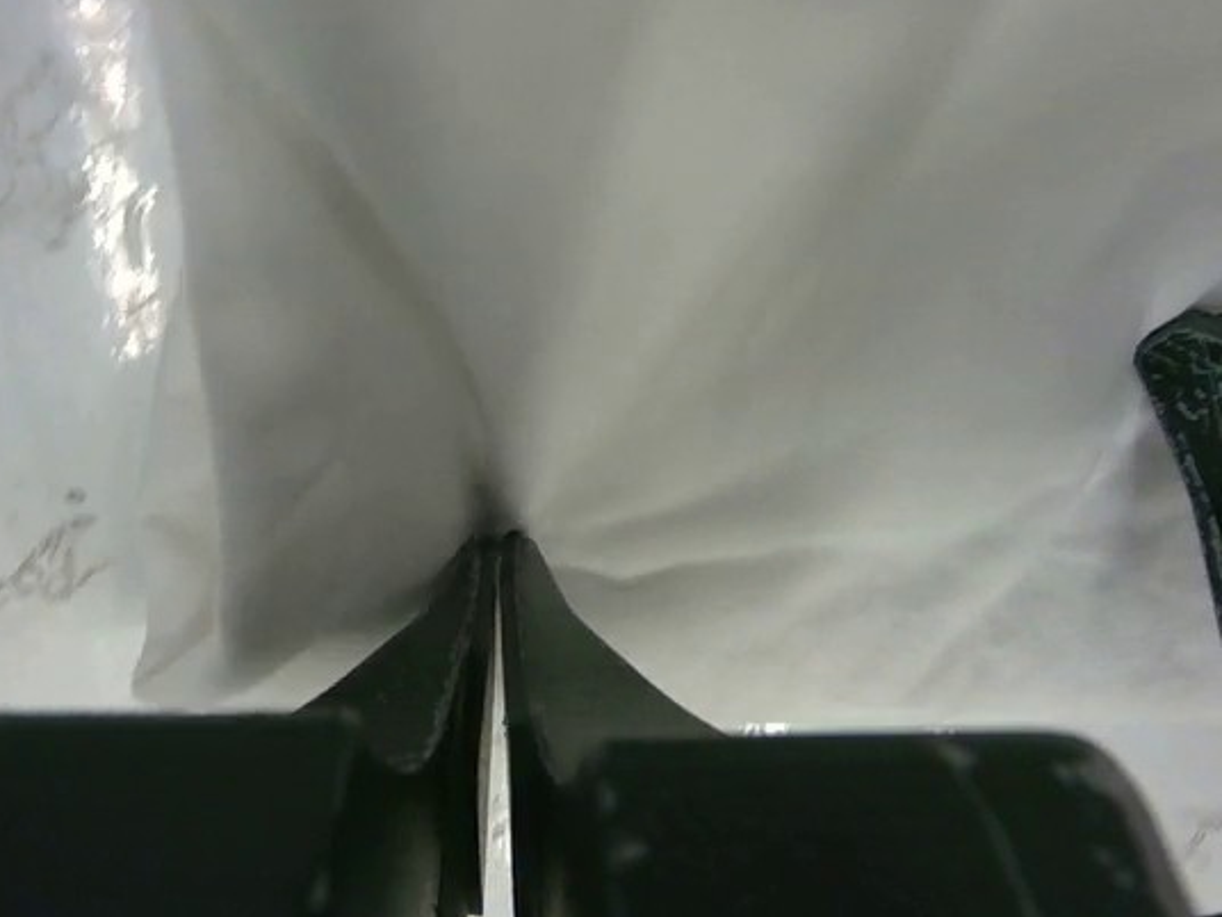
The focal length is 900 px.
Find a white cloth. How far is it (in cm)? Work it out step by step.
Location: (753, 236)
Endpoints: (178, 312), (1177, 312)
Span in pixels = 1177 - 178 = 999 px
True span ≈ 17.0 cm
Depth = focal length * true span / span in pixels = 900 * 17.0 / 999 = 15.3 cm
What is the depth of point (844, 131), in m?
0.14
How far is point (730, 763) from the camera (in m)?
0.03
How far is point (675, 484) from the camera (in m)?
0.16
